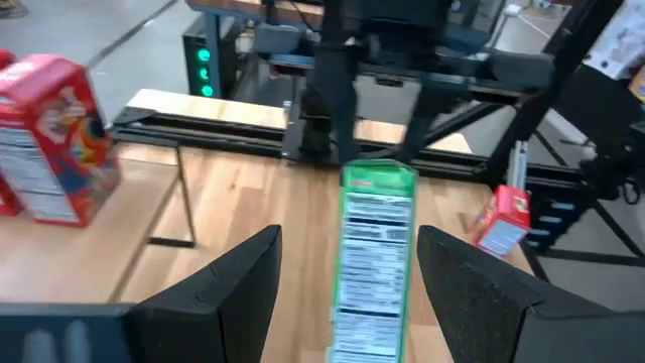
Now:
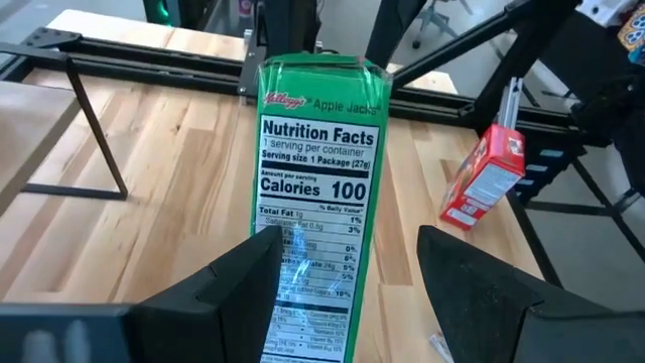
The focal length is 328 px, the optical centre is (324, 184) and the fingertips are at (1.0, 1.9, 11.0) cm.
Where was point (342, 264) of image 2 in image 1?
[393, 282]
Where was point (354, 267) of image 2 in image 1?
[401, 284]
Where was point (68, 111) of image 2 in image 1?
[172, 183]
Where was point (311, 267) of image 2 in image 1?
[374, 285]
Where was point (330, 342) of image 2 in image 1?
[389, 340]
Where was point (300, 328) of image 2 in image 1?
[369, 333]
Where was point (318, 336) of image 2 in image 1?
[381, 336]
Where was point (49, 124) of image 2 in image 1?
[161, 194]
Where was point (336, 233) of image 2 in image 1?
[389, 261]
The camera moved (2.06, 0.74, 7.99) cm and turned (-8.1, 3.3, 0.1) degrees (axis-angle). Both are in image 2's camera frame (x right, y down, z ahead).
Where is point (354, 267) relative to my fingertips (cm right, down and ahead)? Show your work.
In image 1: (401, 284)
Lens distortion: small, but the parallax is too slight for a reliable depth
Depth ≈ 10.5 cm
Right of the camera = (x − centre x) × depth / focal length = (354 − 324) × 10.5 / 328 = 1.0 cm
Down from the camera = (y − centre y) × depth / focal length = (267 − 184) × 10.5 / 328 = 2.7 cm
From the fingertips = (right, down, depth) − fingertips = (1.0, 2.7, 10.5) − (1.0, 1.9, 11.0) = (0.0, 0.8, -0.5) cm
If I closed now, would that point be between the fingertips? yes
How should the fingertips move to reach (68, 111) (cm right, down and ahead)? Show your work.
In image 1: (172, 183)
Lens distortion: small
Without the rotation = (172, 183) rotated by (8.1, -3.3, -0.1) degrees = (147, 136)
Parallax in x = 147 − 68 = 79 px
Pixels from centre = 147 − 324 = -177 px
Depth = (focal length × move right − pixels from centre × move ahead) / parallax = (328 × 2.06 − (-177) × 7.99) / 79 = (675.68 − (-1414.23)) / 79 = 2089.91 / 79 = 26.5 cm
Right of the camera ≈ -21.1 cm
Down from the camera ≈ -6.0 cm
From the fingertips = (right, down, depth) − fingertips = (-21.1, -6.0, 26.5) − (1.0, 1.9, 11.0) = (-22.1, -7.9, 15.5) cm
If I closed now, would that point be between the fingertips? no
